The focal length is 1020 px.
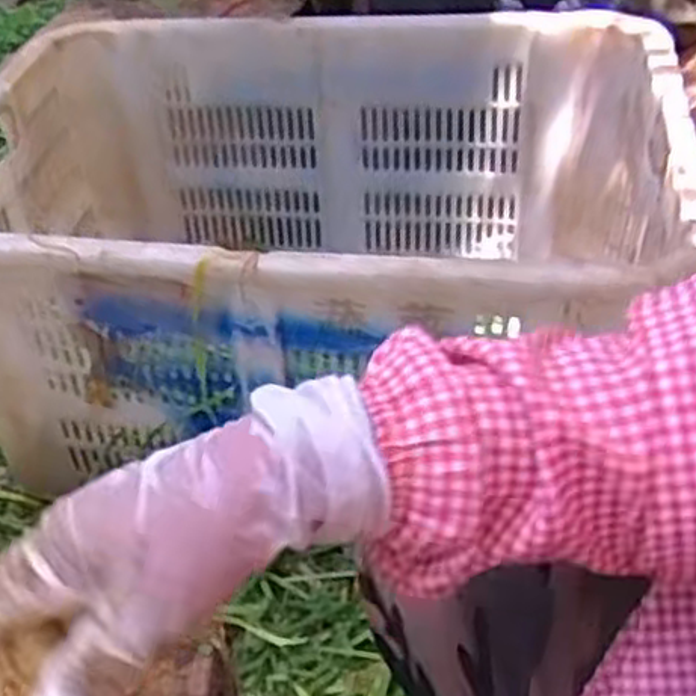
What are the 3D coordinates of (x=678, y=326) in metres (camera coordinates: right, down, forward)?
(0.115, -0.008, 0.371)

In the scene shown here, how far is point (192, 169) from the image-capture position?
1.16 meters

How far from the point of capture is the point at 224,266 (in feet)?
2.43

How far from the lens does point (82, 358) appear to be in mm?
847

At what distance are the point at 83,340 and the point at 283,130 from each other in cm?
40.2

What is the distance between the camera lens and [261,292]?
0.76 meters

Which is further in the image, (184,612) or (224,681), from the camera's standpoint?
(224,681)

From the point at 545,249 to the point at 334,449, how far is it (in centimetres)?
89.2

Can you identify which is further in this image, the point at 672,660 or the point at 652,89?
the point at 652,89

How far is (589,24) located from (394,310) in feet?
1.39

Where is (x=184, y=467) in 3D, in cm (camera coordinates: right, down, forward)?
(-5.4, 4.0, 33.6)

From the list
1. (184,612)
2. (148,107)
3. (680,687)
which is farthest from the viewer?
(148,107)

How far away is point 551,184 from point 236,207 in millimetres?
358

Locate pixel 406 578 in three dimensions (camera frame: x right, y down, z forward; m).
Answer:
(0.021, 0.085, 0.383)

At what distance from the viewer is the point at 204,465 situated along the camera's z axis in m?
0.34

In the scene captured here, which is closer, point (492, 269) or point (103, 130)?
point (492, 269)

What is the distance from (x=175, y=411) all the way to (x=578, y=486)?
0.57 meters

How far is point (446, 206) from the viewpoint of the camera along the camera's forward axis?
1.16 metres

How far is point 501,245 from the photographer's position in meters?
1.20

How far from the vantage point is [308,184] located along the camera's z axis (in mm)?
1160

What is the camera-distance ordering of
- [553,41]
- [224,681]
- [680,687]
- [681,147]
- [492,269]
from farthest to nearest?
[553,41]
[681,147]
[492,269]
[224,681]
[680,687]

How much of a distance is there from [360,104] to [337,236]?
0.585ft

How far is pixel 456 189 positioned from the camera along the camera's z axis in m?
1.14
